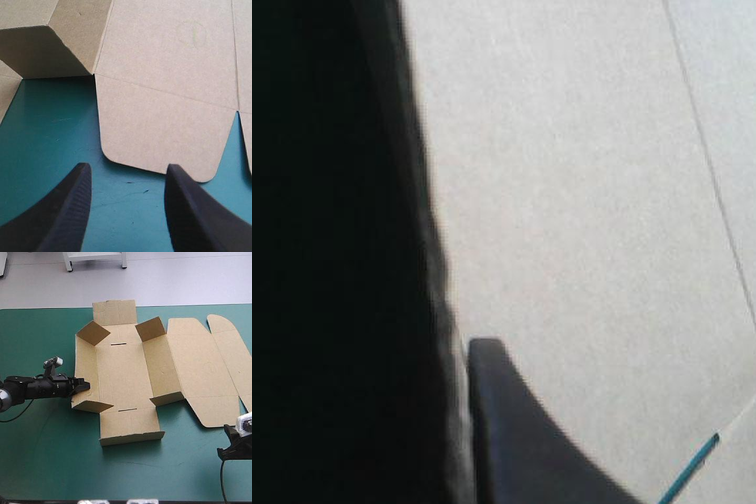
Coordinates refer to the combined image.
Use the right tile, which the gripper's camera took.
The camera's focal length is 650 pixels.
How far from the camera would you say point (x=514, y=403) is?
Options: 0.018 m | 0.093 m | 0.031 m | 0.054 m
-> 0.093 m
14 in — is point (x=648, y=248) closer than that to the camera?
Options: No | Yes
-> Yes
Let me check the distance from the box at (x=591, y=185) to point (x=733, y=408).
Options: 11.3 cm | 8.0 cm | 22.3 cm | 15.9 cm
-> 11.3 cm
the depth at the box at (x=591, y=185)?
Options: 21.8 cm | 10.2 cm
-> 21.8 cm
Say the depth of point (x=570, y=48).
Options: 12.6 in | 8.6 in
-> 8.6 in
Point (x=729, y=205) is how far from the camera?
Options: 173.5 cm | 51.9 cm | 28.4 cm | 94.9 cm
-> 28.4 cm
